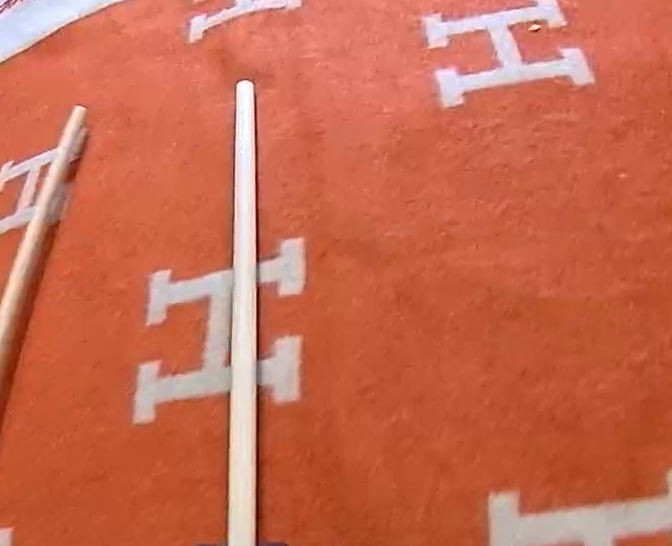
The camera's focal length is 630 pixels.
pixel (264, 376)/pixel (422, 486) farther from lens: pixel (264, 376)
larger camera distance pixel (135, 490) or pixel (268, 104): pixel (268, 104)
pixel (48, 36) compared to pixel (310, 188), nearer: pixel (310, 188)
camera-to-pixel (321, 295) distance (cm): 15.4
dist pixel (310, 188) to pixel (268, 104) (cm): 4.1
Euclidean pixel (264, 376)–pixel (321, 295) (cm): 2.5
